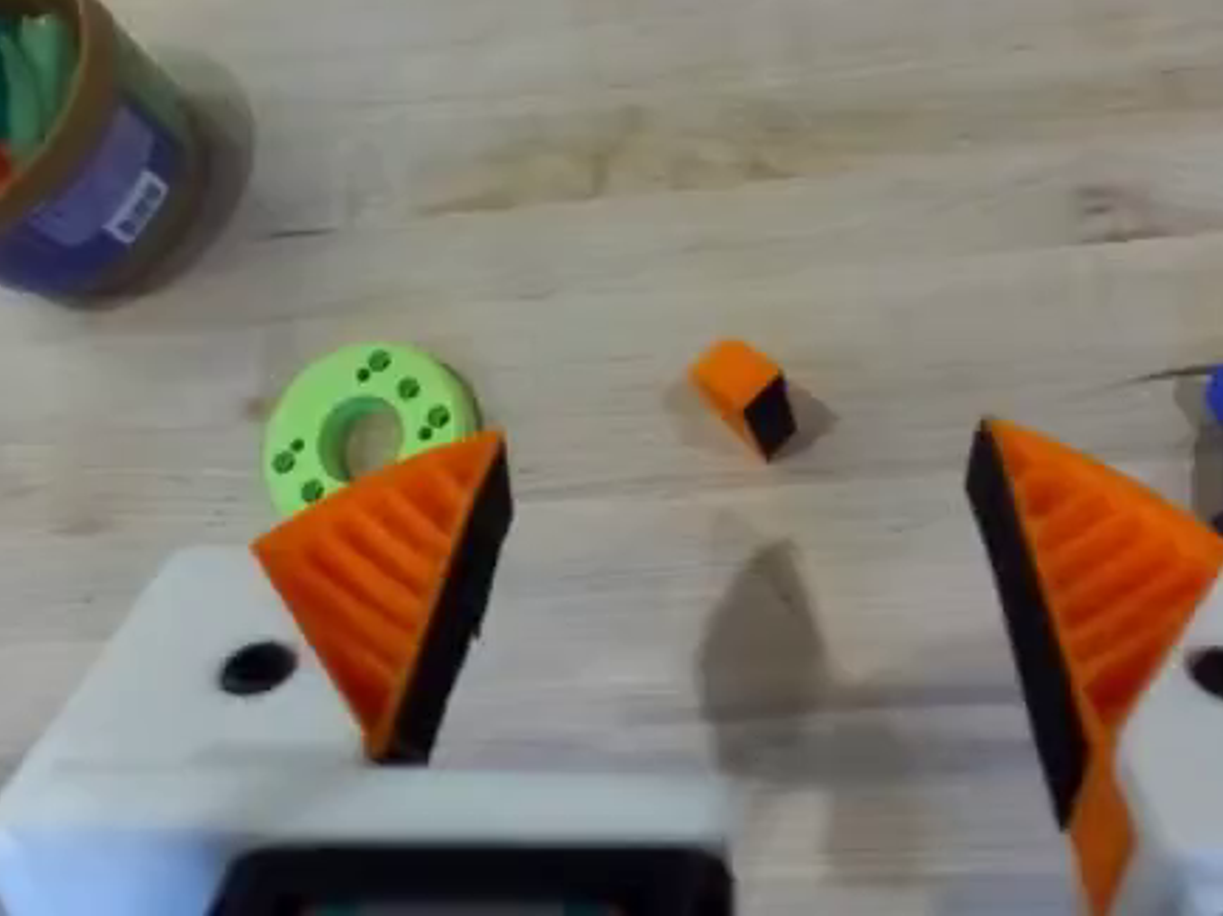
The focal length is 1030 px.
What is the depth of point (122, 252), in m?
0.459
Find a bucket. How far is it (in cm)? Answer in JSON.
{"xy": [74, 235], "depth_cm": 43.3}
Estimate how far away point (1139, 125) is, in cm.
44.0
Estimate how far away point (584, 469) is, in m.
0.433
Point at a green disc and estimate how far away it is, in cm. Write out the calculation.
Position in the image: (370, 379)
Edges: (262, 455), (450, 372)
Size in pixels = √((450 − 262)² + (455 − 372)²) = 206 px
Physical size ≈ 8.8 cm
Depth = focal length × physical size / size in pixels = 1030 × 8.8 / 206 = 44.0 cm
